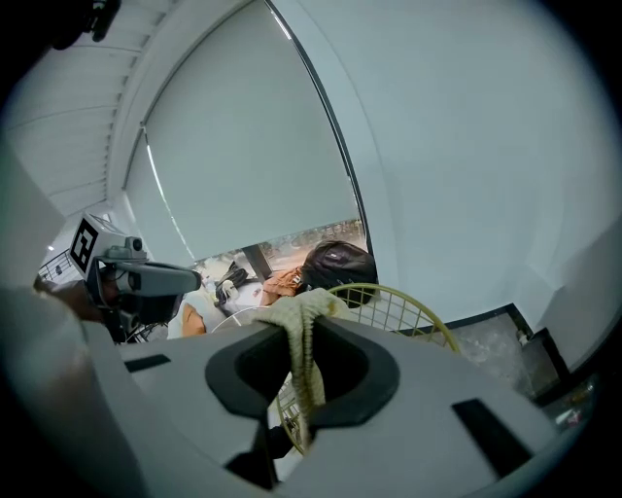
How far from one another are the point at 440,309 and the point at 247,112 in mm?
1557

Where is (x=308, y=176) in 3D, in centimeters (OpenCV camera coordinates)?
(0.0, -35.6, 72.8)

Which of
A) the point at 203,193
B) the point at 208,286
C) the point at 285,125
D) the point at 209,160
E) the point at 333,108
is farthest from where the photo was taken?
the point at 208,286

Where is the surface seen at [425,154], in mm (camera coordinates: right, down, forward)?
(402, -313, 382)

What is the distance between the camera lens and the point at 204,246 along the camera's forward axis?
1246 millimetres

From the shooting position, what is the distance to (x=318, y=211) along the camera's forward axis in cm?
79.8

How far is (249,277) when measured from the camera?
1.38 m

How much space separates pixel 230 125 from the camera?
0.69m

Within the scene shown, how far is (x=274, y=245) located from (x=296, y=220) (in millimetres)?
576

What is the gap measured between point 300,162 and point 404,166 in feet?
1.62

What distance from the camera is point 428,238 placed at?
0.50 m

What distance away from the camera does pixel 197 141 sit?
0.79 meters

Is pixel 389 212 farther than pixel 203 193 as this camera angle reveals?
No

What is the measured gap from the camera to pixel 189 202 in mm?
1064

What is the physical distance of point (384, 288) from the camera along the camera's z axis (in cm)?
33.4

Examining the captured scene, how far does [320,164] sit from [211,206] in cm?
87.8

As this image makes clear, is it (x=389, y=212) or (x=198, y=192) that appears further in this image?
(x=198, y=192)

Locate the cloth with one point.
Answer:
[308,373]
